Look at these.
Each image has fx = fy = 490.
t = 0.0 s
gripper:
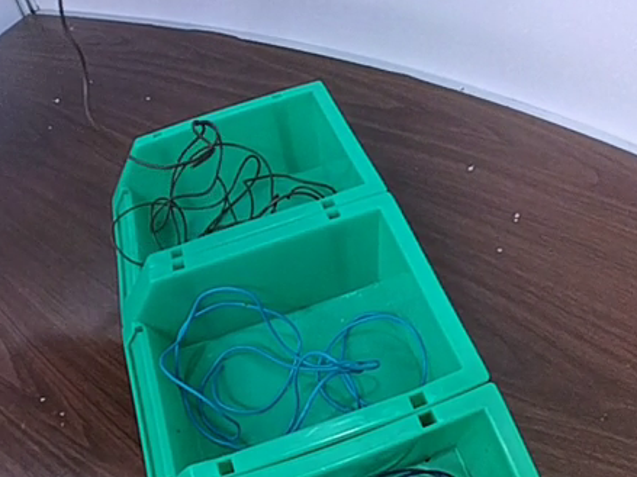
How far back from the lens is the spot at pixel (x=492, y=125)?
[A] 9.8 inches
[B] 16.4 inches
B
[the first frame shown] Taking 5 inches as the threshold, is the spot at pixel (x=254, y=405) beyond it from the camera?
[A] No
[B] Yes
B
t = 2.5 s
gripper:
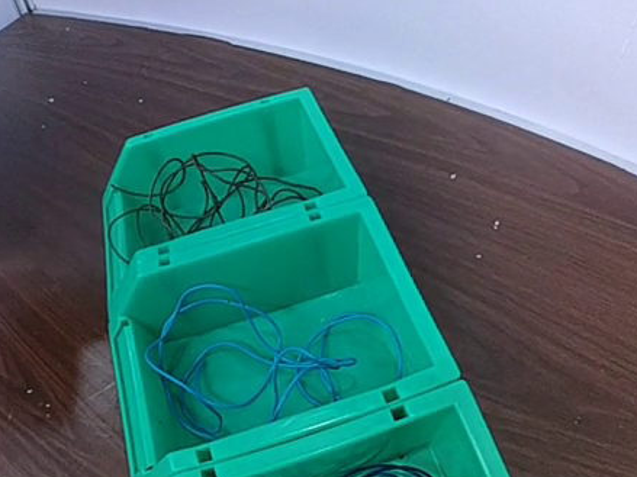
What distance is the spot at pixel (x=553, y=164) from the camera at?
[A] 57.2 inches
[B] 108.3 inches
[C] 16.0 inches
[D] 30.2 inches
C
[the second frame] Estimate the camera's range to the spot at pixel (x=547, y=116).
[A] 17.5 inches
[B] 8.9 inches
A
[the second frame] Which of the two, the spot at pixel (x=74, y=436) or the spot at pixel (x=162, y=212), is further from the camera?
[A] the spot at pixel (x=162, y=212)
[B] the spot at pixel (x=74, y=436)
A
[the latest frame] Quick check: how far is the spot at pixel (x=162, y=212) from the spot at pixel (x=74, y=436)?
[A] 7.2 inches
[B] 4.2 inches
A
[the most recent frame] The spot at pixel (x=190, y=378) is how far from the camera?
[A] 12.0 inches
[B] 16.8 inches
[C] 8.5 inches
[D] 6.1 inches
A
